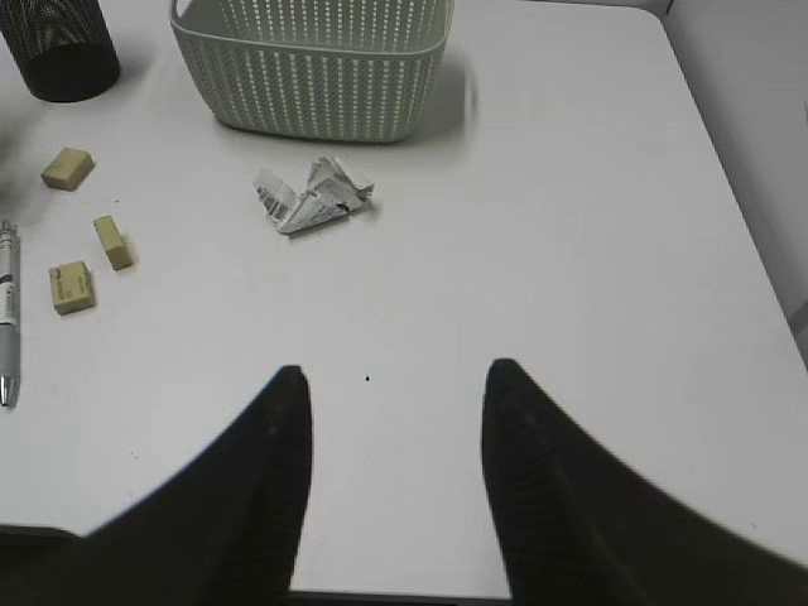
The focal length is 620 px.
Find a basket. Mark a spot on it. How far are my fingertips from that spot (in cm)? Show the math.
Where the fingertips would meet: at (400, 409), depth ≈ 12.1 cm
Basket: at (337, 70), depth ≈ 43.9 cm
Forward = object depth - fingertip depth = 43.9 - 12.1 = 31.8 cm
Right of the fingertips ≈ -4.8 cm
Down from the fingertips ≈ -17.3 cm
Distance = √(forward² + right² + down²) = √(31.8² + (-4.8)² + (-17.3)²) = 36.5 cm
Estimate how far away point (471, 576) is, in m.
0.312
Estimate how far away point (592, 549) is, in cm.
6.4
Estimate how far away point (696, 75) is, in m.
0.599
